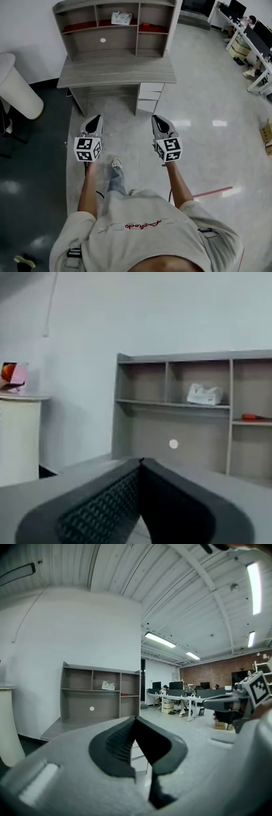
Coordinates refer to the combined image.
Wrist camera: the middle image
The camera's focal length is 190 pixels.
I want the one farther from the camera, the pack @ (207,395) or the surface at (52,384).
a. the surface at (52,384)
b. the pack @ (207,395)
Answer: a
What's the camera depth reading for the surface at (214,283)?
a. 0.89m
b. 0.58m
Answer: a
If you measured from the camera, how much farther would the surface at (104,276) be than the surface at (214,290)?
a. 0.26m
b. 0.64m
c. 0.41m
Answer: c
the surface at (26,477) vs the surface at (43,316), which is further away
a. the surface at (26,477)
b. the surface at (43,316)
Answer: b
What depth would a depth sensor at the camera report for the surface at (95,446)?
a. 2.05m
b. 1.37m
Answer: b
